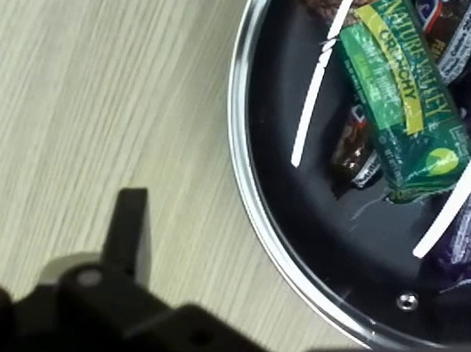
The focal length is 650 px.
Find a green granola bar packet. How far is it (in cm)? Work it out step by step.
Pixel: (420, 133)
Endpoints: (374, 1), (436, 193)
Size in pixels = sqrt((436 - 374)**2 + (193 - 1)**2) = 202 px
Real size ~ 9.8 cm
Depth = focal length * real size / size in pixels = 650 * 9.8 / 202 = 31.5 cm
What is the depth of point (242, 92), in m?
0.291
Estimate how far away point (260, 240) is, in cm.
30.2
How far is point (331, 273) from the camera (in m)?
0.372
